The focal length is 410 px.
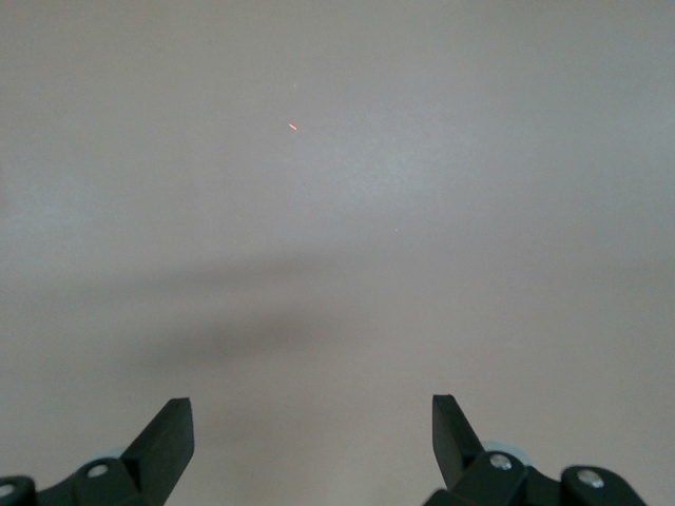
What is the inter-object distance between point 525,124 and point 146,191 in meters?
0.516

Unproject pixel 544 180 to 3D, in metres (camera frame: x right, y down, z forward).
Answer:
(0.281, -0.102, 0.558)

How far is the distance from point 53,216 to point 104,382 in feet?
0.774

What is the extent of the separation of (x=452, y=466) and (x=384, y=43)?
1.733 feet

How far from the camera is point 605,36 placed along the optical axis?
53.8cm

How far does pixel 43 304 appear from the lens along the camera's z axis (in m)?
0.547

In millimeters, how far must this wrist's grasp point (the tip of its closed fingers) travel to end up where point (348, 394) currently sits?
442

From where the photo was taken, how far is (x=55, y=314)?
1.804ft

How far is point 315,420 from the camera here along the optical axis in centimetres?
58.4

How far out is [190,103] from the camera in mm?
526

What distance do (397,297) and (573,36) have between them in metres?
0.421

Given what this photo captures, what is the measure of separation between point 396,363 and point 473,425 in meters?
0.152

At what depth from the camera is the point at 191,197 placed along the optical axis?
540 millimetres

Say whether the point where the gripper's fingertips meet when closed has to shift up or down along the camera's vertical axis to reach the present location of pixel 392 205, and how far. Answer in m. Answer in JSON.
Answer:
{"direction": "up", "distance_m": 0.127}

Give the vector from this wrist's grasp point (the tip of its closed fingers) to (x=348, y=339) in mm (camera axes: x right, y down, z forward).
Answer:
(23, 60, 409)

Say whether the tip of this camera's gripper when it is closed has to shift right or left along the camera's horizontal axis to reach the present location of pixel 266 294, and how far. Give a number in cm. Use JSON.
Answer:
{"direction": "left", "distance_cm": 9.0}

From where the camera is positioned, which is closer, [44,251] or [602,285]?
[44,251]

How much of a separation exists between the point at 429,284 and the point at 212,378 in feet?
1.088

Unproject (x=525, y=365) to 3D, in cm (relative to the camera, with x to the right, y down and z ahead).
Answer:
(26.9, 16.1, 58.8)

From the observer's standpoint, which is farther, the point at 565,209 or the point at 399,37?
the point at 565,209

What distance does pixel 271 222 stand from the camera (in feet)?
1.801

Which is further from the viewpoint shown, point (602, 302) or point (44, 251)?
point (602, 302)

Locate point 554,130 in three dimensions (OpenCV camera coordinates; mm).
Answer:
(291, -169, 550)

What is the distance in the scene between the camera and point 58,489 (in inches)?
4.12

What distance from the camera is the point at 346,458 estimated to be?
0.594 metres
